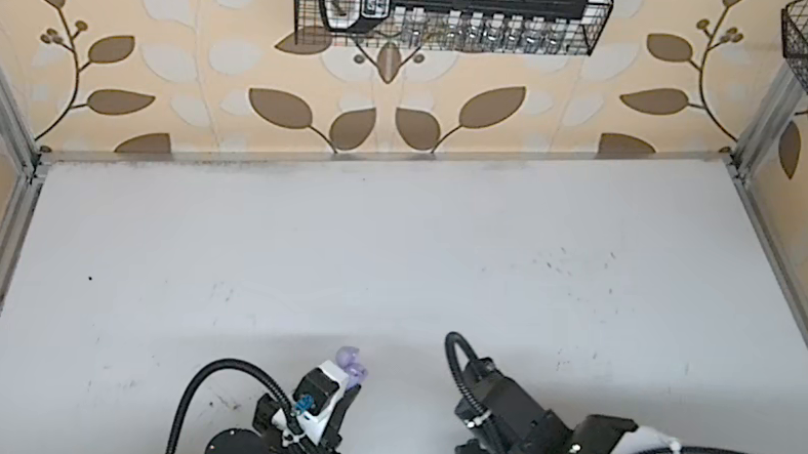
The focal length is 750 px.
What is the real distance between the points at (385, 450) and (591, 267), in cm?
41.5
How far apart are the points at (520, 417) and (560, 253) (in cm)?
47.2
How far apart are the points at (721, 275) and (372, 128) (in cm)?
56.3
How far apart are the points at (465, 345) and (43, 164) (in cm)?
82.5
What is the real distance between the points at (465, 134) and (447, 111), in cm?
5.7
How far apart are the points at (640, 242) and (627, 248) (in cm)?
2.6
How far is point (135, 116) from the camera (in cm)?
120.4
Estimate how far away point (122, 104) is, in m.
1.188
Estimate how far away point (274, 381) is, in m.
0.696
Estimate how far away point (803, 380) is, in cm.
98.5
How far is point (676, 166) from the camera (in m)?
1.214
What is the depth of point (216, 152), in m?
1.263
